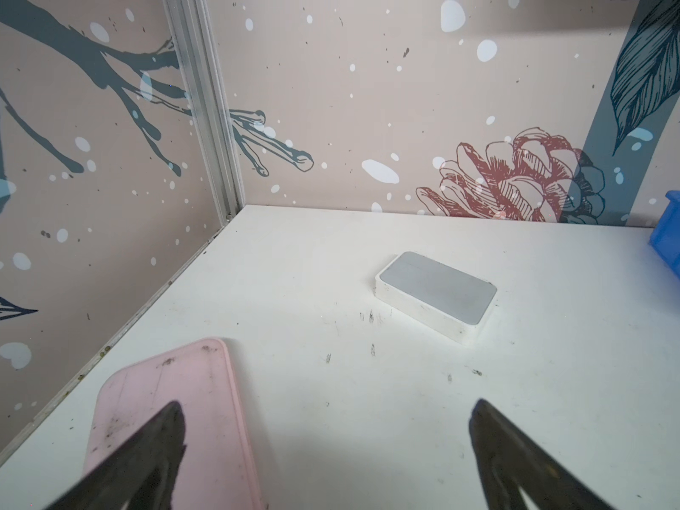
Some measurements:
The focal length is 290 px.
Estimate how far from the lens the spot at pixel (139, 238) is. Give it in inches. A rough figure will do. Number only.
14
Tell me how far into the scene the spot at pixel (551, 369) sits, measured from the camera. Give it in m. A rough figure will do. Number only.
0.24
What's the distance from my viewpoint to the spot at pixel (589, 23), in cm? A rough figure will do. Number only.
35
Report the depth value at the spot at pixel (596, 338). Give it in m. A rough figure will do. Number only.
0.27
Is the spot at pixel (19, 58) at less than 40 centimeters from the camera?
yes
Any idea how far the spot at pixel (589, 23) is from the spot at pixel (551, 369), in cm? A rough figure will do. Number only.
38
